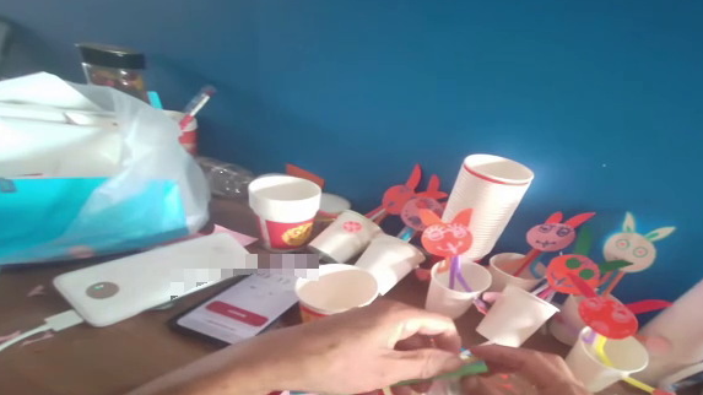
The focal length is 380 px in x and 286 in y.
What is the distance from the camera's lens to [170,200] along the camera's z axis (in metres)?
0.490

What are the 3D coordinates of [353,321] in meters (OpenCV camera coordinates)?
(0.001, 0.088, 0.206)

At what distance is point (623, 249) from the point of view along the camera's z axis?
0.346 metres

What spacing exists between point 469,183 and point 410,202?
0.116 meters

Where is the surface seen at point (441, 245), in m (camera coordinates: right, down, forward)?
(0.095, 0.067, 0.404)

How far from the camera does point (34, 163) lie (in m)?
0.535

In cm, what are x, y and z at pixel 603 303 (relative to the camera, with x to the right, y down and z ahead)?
(21.8, 12.3, 28.4)

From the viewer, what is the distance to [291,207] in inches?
19.08

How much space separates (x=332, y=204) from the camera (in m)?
0.568

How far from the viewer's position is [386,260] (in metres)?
0.430

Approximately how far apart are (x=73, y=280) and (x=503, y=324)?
393 millimetres

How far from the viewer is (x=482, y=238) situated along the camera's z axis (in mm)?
399

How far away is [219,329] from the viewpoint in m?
0.373

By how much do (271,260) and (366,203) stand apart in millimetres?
160

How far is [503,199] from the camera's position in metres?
0.373

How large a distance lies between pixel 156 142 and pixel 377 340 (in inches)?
14.63
